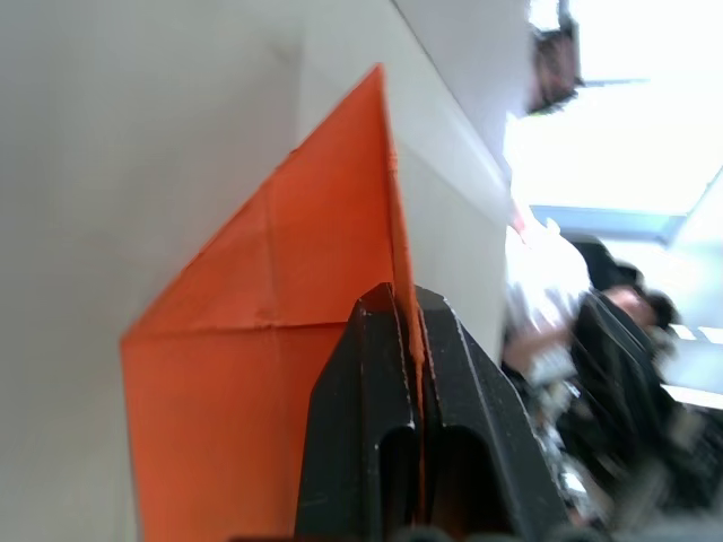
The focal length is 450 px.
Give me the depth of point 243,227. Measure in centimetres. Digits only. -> 12.5
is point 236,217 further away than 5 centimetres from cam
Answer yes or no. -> yes
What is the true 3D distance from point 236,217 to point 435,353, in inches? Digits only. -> 3.2
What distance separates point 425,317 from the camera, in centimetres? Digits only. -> 7.4
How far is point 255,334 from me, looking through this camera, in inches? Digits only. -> 4.3
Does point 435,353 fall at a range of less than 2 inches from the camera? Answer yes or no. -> no
